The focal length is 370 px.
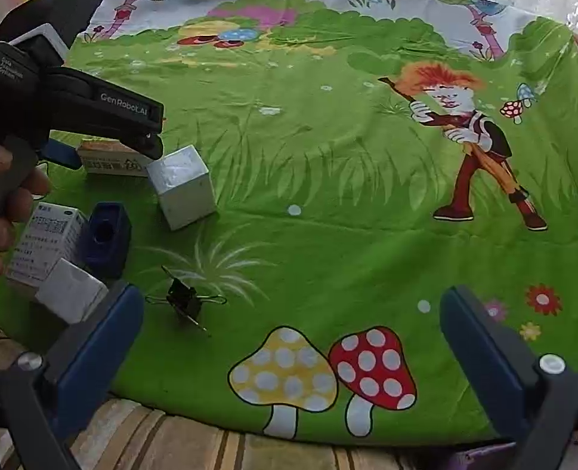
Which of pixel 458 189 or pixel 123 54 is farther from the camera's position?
pixel 123 54

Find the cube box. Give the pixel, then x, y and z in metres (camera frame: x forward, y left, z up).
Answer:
(184,194), at (0.246, 0.072, 0.027)

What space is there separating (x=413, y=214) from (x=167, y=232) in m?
0.193

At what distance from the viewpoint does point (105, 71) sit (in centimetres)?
39.6

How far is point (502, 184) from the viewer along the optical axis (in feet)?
0.997

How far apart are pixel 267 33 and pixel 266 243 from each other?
337mm

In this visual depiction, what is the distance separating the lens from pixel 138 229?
0.890ft

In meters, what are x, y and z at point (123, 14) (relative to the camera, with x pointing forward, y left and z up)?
(0.488, 0.283, 0.358)

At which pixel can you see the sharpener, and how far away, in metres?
(104, 236), 0.245 metres

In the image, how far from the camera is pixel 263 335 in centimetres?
23.0

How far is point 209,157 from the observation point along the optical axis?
0.314m

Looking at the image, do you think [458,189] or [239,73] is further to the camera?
[239,73]

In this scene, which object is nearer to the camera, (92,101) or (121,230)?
(92,101)

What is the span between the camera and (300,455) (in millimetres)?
182

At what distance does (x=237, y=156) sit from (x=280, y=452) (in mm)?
238

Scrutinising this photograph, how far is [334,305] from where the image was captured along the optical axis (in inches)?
9.50

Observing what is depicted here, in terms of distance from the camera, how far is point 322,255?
26.3 cm

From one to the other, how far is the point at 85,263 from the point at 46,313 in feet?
0.176

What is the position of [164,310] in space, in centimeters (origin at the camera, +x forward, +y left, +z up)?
(23.6, 8.3, -5.3)
